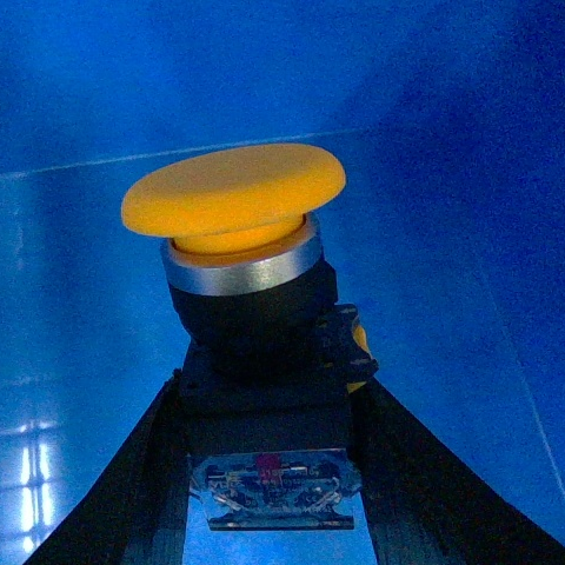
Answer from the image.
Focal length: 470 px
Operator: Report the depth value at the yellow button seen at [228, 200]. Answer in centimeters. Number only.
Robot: 7.2
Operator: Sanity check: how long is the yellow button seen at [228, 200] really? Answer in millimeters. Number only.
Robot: 38
